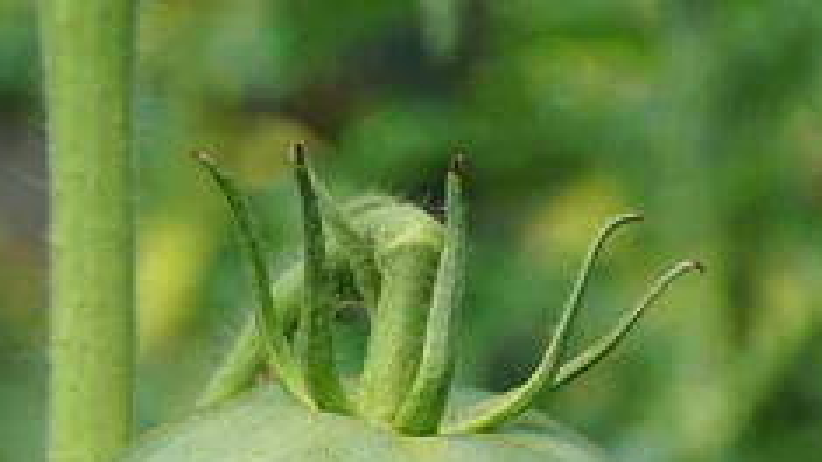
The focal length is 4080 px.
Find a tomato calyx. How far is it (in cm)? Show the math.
Position in the image: (397, 309)
Edges: (253, 292), (620, 341)
Span in pixels = √((620 - 253)² + (341 - 292)²) = 370 px
Actual span ≈ 4.0 cm
Distance from the camera = focal length · actual span / span in pixels = 4080 · 4.0 / 370 = 44.1 cm
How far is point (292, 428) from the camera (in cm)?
42.7
